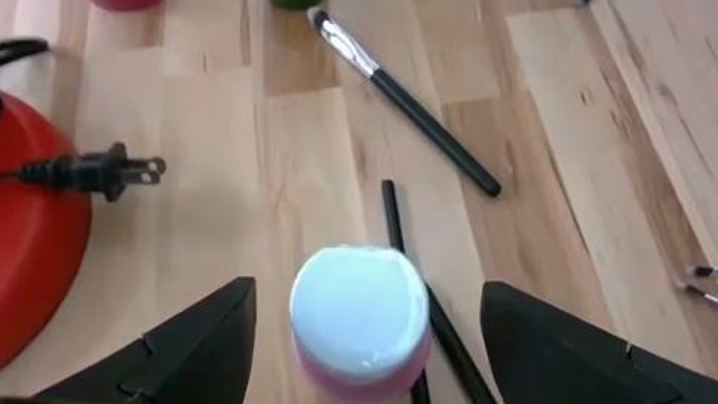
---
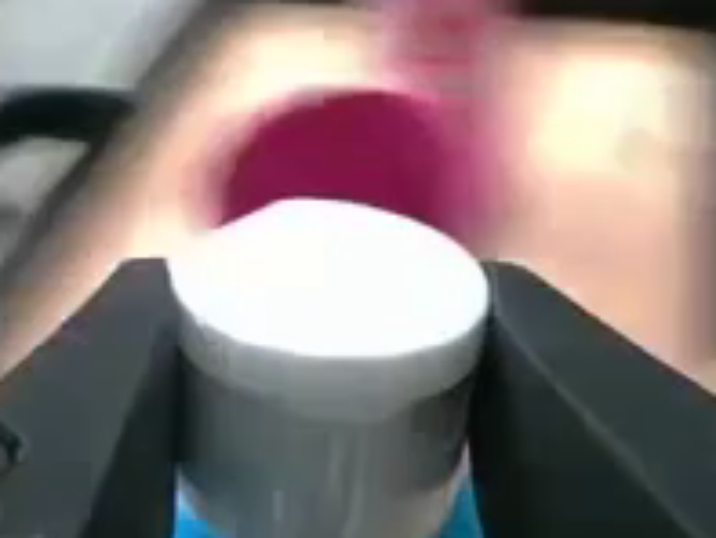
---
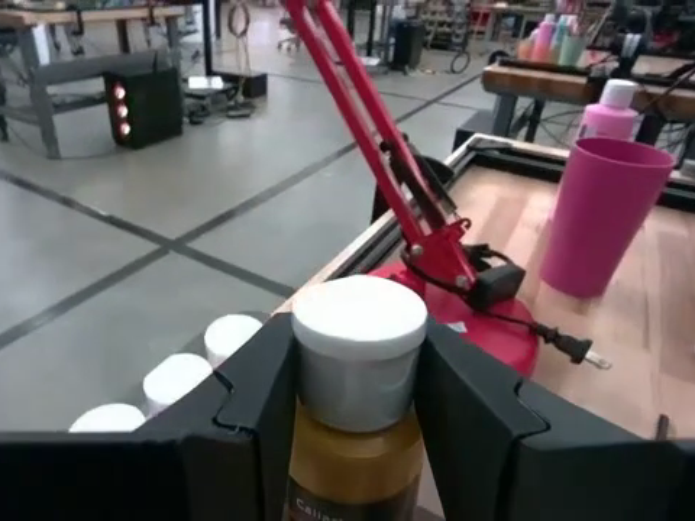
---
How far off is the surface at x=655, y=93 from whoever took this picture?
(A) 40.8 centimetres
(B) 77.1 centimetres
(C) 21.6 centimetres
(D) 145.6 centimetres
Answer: (D)
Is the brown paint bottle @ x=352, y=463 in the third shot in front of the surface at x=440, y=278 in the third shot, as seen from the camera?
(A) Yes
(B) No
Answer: (A)
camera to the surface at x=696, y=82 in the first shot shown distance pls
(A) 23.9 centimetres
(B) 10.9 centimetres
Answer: (A)
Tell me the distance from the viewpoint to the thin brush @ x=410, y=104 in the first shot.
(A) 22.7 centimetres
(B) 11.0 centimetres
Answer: (A)
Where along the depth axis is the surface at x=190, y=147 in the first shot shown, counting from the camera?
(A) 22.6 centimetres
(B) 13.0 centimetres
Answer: (A)
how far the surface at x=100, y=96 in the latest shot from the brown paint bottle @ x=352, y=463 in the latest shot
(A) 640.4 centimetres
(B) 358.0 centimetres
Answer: (B)
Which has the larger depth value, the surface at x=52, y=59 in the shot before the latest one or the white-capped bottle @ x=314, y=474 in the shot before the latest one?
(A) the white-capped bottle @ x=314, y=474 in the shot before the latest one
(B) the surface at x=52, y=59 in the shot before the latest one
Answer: (B)
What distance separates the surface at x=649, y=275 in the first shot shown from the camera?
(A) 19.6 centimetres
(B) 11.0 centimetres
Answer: (A)
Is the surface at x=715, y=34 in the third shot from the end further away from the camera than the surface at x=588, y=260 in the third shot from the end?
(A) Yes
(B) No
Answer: (A)
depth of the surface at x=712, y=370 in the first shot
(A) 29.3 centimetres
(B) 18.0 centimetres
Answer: (B)
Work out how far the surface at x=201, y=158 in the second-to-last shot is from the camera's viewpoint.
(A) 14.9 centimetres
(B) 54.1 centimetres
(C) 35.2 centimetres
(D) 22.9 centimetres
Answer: (B)
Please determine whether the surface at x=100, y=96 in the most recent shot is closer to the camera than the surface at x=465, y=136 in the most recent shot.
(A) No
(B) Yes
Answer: (A)
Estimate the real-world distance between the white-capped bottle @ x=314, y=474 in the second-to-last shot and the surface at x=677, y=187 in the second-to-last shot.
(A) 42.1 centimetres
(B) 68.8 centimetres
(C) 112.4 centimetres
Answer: (A)
